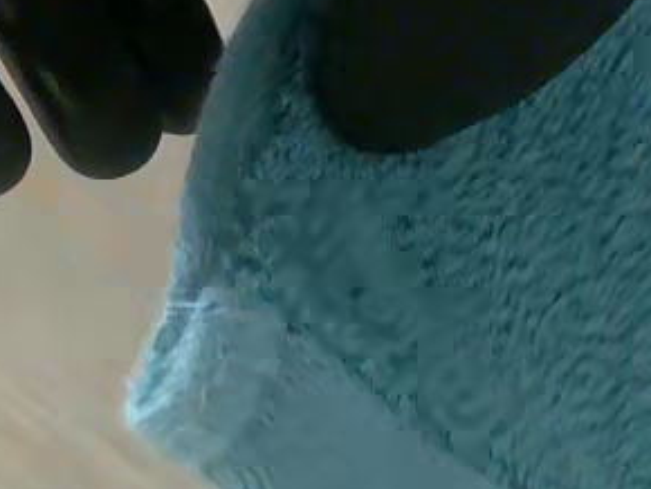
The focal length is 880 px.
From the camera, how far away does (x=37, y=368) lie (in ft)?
1.82

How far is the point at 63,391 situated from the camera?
55.3cm

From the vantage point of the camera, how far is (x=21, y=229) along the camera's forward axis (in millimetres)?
551

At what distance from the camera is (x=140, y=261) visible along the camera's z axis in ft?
1.80

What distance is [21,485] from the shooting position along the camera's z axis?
562 mm

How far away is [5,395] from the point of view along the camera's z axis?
0.56m

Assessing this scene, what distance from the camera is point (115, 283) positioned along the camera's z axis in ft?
1.80
